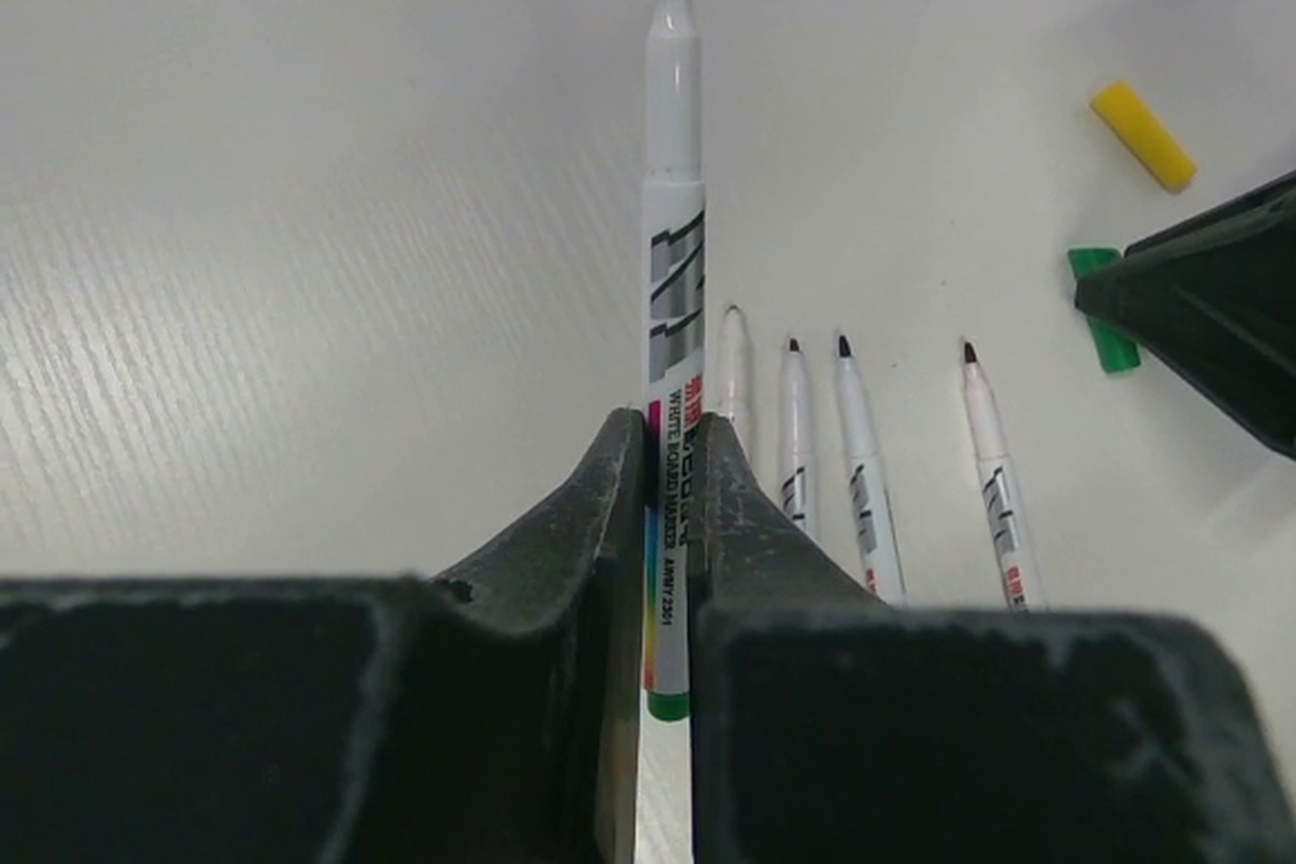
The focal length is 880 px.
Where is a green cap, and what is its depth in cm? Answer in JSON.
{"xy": [1115, 350], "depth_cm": 27.9}
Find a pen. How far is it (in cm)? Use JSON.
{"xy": [674, 193], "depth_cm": 12.9}
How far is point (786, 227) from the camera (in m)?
0.266
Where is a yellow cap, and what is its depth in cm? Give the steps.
Position in the image: (1115, 104)
Edges: (1103, 90), (1187, 180)
Apparent span = √((1187 - 1103)² + (180 - 90)²) = 123 px
Real span ≈ 4.2 cm
Distance from the camera = focal length × real span / apparent span = 880 × 4.2 / 123 = 30.0 cm
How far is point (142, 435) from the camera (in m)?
0.220
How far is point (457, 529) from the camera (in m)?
0.232
